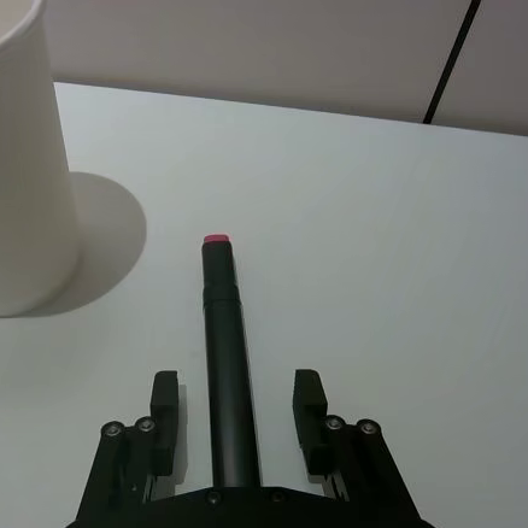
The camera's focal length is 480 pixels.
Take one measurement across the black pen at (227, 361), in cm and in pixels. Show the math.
Physical size: about 1.4 cm
Edges: (208, 363), (246, 360)
Size in the image = sqrt((246 - 208)^2 + (363 - 360)^2) = 38 px
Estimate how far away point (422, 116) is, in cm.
28.2
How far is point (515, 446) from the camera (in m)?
0.172
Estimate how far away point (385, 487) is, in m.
0.128
